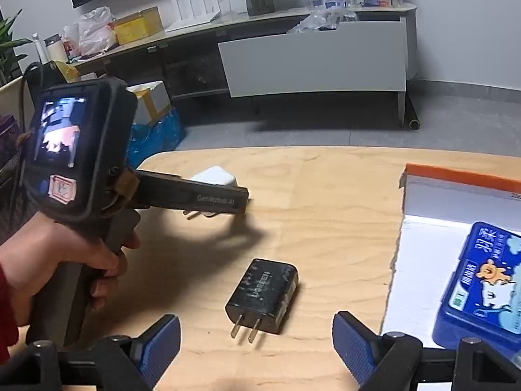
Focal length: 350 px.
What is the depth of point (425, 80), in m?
1.315
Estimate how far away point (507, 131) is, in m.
1.039
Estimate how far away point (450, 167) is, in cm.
31.3
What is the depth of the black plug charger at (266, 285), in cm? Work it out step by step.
True size ≈ 4.7 cm
Edges: (250, 328), (275, 261)
Size in pixels = √((275 − 250)² + (328 − 261)²) = 72 px
Distance from the camera = focal length × true size ÷ size in pixels = 350 × 4.7 ÷ 72 = 22.8 cm
